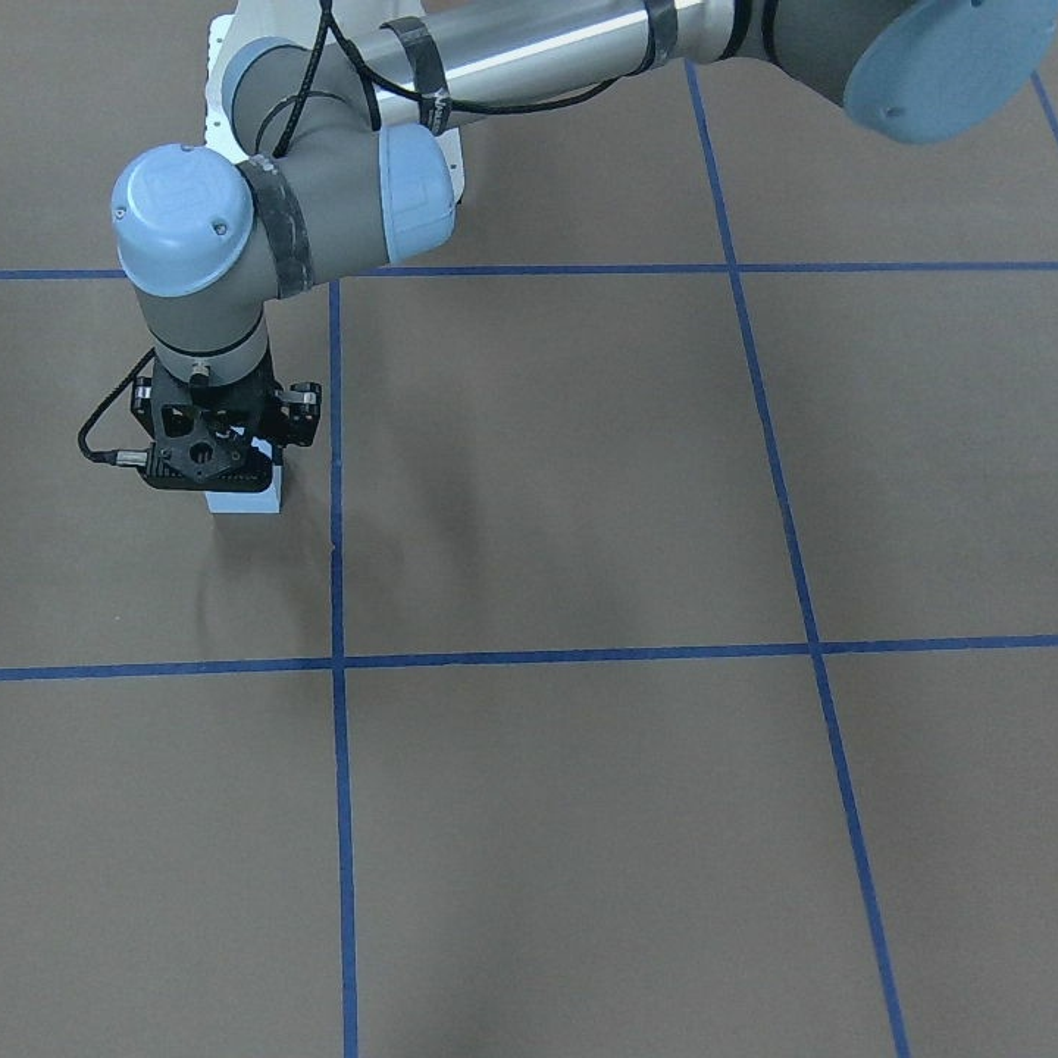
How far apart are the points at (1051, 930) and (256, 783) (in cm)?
61.9
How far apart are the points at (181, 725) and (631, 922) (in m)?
0.38
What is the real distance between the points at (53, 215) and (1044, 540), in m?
0.99
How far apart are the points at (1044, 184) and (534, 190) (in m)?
0.55
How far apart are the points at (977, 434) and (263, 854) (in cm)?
75.6
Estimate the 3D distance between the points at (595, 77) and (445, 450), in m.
0.34
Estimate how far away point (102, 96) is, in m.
1.08
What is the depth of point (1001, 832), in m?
0.81
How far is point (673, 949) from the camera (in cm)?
75.4
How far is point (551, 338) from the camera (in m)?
0.98
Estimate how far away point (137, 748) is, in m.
0.80
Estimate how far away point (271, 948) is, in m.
0.74
